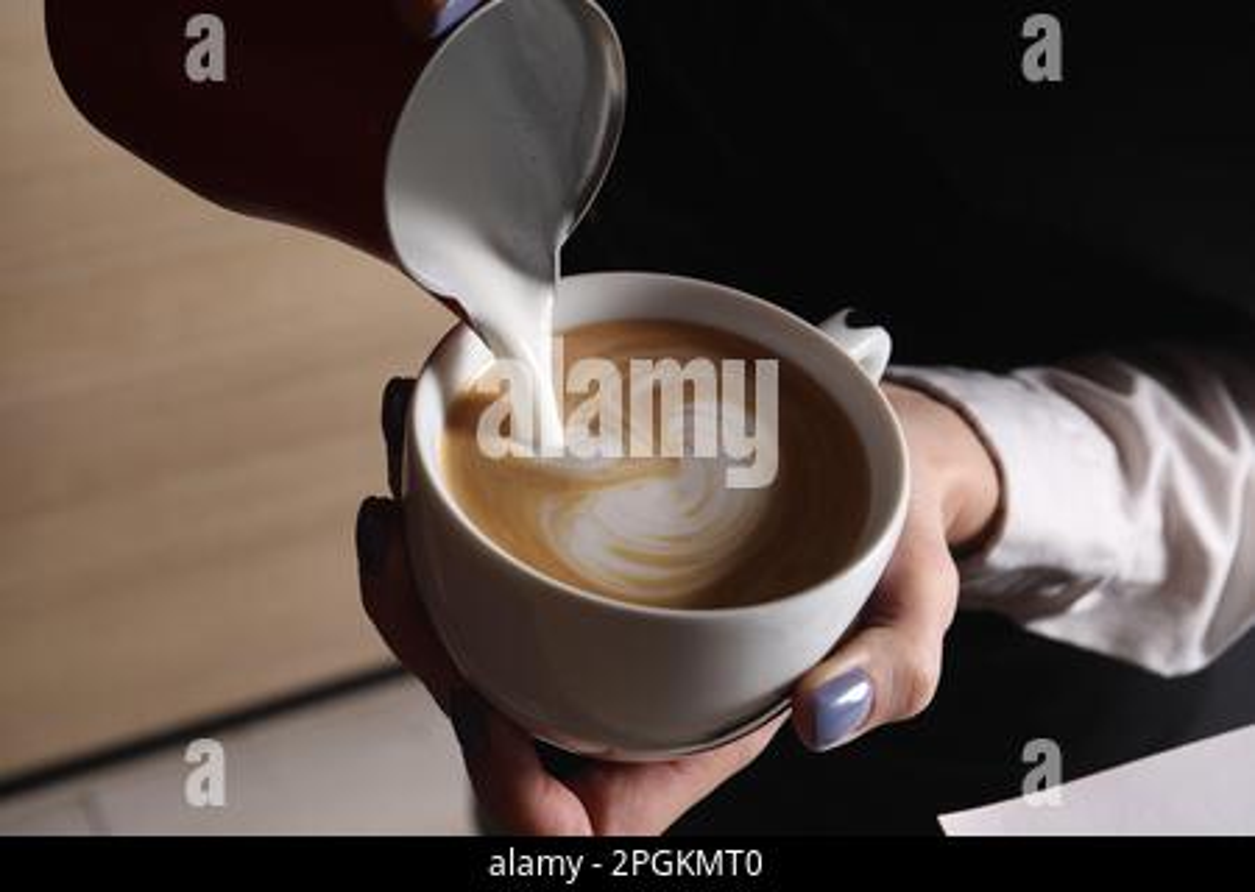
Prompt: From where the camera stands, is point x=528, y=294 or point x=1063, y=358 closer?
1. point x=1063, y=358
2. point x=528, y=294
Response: 2. point x=528, y=294

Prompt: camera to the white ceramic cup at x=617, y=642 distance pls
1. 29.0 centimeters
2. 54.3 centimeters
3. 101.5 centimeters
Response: 2. 54.3 centimeters

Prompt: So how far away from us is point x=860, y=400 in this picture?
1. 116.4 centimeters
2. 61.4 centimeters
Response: 2. 61.4 centimeters

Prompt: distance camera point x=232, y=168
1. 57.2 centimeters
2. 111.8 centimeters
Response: 1. 57.2 centimeters

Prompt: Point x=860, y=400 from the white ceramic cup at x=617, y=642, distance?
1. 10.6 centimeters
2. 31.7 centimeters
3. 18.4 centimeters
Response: 1. 10.6 centimeters

